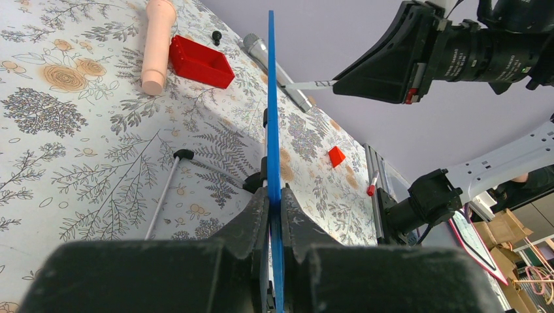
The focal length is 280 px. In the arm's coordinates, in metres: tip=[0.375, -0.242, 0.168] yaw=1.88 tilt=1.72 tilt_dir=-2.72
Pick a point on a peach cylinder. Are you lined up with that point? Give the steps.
Peach cylinder: pixel (158, 51)
Where the gripper would land if it went straight down: (159, 300)
Error right in the image ≈ -0.120 m
Error up in the image ≈ 0.299 m
Image right, in the arm's axes = (cos(yaw), sin(yaw)) = (cos(1.88), sin(1.88)) = (-0.304, 0.953)
Image up, in the arm's axes = (-sin(yaw), cos(yaw)) = (-0.953, -0.304)
Move = error right × image right + error up × image up = -0.120 × (-0.304, 0.953) + 0.299 × (-0.953, -0.304) = (-0.248, -0.205) m
Target = tip + move = (0.375, -0.242) + (-0.248, -0.205) = (0.127, -0.447) m
Distance to move = √((-0.248)² + (-0.205)²) = 0.322 m
Lined up (within 0.02 m)? 0.322 ≥ 0.02, so no
